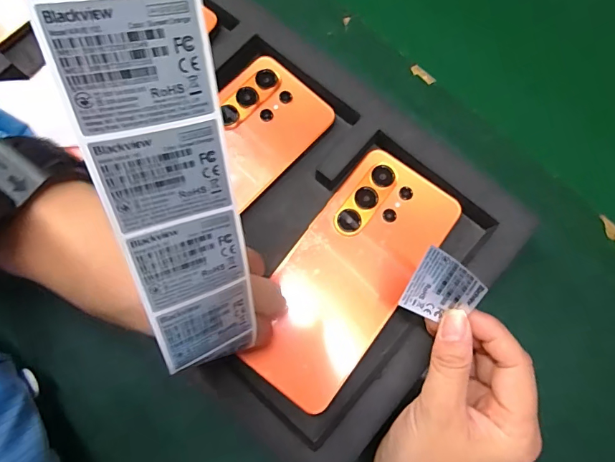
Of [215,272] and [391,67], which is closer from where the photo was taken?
[215,272]

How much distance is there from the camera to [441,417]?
20.2cm

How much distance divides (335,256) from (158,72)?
181mm

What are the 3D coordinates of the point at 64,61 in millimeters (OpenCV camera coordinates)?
(-66, -46, 112)

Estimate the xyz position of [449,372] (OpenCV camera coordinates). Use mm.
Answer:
(71, 71, 209)

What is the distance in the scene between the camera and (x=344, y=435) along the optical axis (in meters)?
0.244

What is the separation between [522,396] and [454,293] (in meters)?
0.057

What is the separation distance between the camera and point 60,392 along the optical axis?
0.282 m

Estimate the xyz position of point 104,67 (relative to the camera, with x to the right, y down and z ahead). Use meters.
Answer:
(-0.056, -0.045, 0.115)

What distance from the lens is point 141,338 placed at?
0.307 metres

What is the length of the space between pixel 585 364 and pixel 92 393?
33.8 centimetres

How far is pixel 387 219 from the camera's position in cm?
28.4

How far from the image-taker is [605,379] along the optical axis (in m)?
0.285

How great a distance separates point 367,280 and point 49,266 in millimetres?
181

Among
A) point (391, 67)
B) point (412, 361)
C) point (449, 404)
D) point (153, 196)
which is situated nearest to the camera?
point (153, 196)

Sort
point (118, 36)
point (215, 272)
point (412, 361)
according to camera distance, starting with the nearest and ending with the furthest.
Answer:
1. point (118, 36)
2. point (215, 272)
3. point (412, 361)

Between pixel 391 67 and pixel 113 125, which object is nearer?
pixel 113 125

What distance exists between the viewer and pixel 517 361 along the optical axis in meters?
0.207

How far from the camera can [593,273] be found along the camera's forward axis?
11.68 inches

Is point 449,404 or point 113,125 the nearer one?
point 113,125

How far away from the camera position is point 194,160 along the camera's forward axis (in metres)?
0.141

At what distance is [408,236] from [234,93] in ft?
0.532

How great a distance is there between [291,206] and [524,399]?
0.596 feet
